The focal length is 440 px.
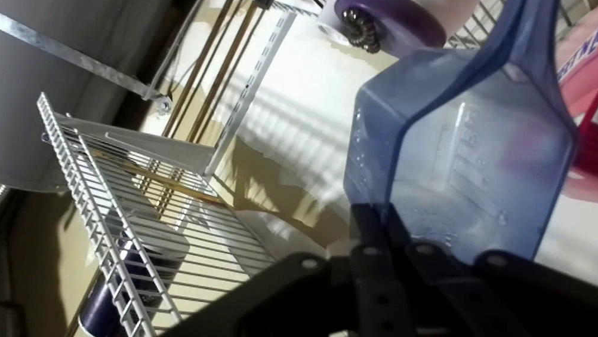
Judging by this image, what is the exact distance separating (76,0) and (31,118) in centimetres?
32.0

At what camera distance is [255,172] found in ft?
2.766

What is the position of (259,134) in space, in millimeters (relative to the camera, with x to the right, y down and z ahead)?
(-78, -67, 869)

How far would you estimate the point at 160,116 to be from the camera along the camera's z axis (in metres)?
1.212

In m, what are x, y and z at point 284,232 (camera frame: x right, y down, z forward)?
(-0.023, 0.103, 0.701)

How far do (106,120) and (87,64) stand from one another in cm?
19.7

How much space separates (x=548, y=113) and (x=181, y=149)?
823 mm

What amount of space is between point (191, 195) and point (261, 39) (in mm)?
387

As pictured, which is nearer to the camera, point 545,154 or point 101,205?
point 545,154

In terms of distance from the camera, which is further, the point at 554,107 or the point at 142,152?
the point at 142,152

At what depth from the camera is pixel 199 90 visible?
1096mm

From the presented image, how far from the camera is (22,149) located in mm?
1147

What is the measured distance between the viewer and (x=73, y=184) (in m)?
0.595

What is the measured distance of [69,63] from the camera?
1.106 metres

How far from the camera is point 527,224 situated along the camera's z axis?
0.162 meters

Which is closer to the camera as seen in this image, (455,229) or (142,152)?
(455,229)

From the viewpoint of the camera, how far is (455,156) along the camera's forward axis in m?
0.170

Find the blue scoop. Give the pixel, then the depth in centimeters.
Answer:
(461, 156), 16.9 centimeters
